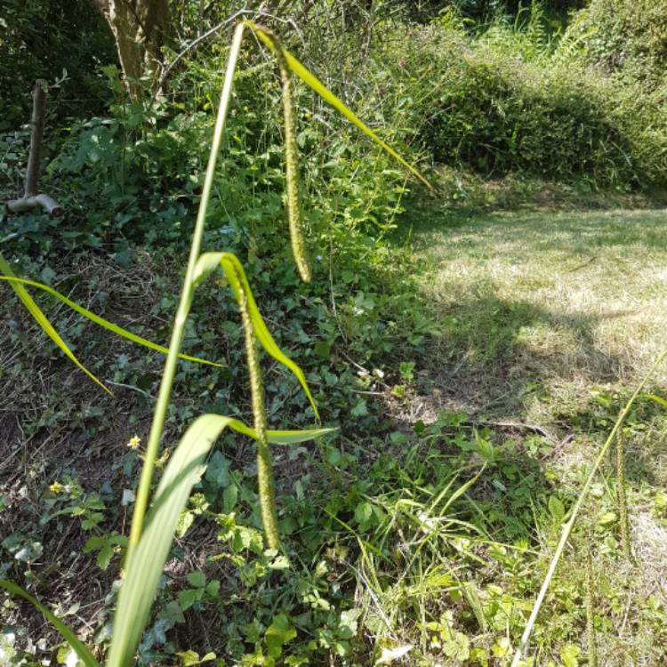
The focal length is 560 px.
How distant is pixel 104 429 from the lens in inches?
83.0

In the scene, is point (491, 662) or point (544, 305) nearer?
point (491, 662)

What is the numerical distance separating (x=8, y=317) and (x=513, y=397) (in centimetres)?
216

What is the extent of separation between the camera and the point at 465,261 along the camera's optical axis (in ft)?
11.5

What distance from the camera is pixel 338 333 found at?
2.43 metres

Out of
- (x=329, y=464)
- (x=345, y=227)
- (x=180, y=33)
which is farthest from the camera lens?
(x=180, y=33)

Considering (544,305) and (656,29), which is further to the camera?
(656,29)

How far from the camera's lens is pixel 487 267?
336 centimetres

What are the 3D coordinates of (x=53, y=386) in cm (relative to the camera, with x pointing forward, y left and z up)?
(222, 111, -21)

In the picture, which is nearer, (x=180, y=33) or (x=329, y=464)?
(x=329, y=464)

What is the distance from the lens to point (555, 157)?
6301mm

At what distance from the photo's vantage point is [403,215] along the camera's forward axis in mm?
4840

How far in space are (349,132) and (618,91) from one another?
499cm

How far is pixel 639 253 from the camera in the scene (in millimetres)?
3564

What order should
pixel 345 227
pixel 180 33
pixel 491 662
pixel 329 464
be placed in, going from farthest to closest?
pixel 180 33
pixel 345 227
pixel 329 464
pixel 491 662

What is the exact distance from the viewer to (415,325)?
259cm

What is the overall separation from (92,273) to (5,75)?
1.94 m

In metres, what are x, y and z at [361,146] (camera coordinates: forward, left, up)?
(3.36, -0.17, 1.12)

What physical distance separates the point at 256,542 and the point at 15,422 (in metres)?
1.15

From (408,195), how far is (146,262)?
3.08 m

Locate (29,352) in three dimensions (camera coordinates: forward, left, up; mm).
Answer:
(2299, 1246, -78)

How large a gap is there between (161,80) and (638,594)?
305 centimetres

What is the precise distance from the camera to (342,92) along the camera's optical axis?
346 cm
